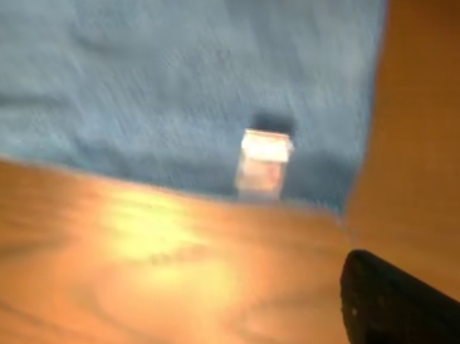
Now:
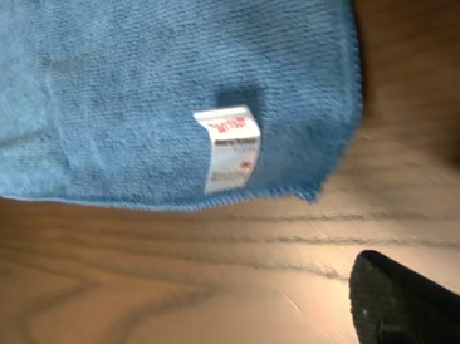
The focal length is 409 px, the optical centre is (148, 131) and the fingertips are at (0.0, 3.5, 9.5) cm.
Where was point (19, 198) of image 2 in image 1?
[4, 156]
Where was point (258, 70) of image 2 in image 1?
[301, 108]
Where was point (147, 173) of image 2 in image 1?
[172, 161]
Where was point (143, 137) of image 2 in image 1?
[175, 131]
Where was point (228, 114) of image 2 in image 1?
[270, 135]
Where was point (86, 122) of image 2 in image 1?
[115, 104]
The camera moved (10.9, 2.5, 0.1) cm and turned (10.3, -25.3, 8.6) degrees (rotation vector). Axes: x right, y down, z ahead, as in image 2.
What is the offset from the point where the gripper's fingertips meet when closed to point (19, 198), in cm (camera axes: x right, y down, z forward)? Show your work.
Match in image 1: (4, 156)
Lens distortion: small
Corrected for the turn = (4, 156) rotated by (-10.3, 25.3, -8.6) degrees = (199, 237)
Disparity in x = 199 − 19 = 180 px
Pixels from centre = 199 − 148 = 51 px
Depth = (focal length × move right − pixels from centre × move ahead) ÷ disparity = (409 × 10.9 − 51 × 0.1) ÷ 180 = (4458.1 − 5.1) ÷ 180 = 4453 ÷ 180 = 24.7 cm
Right of the camera = (x − centre x) × depth ÷ focal length = (19 − 148) × 24.7 ÷ 409 = -7.8 cm
Down from the camera = (y − centre y) × depth ÷ focal length = (198 − 131) × 24.7 ÷ 409 = 4.0 cm
From the fingertips = (right, down, depth) − fingertips = (-7.8, 4.0, 24.7) − (0.0, 3.5, 9.5) = (-7.8, 0.5, 15.2) cm
Between the fingers? no
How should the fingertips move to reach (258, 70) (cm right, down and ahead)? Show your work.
Match in image 1: (301, 108)
Lens distortion: small
Corrected for the turn = (301, 108) rotated by (-10.3, 25.3, -8.6) degrees = (567, 140)
Disparity in x = 567 − 258 = 309 px
Pixels from centre = 567 − 148 = 419 px
Depth = (focal length × move right − pixels from centre × move ahead) ÷ disparity = (409 × 10.9 − 419 × 0.1) ÷ 309 = (4458.1 − 41.9) ÷ 309 = 4416.2 ÷ 309 = 14.3 cm
Right of the camera = (x − centre x) × depth ÷ focal length = (258 − 148) × 14.3 ÷ 409 = 3.8 cm
Down from the camera = (y − centre y) × depth ÷ focal length = (70 − 131) × 14.3 ÷ 409 = -2.1 cm
From the fingertips = (right, down, depth) − fingertips = (3.8, -2.1, 14.3) − (0.0, 3.5, 9.5) = (3.8, -5.6, 4.8) cm
Between the fingers? no
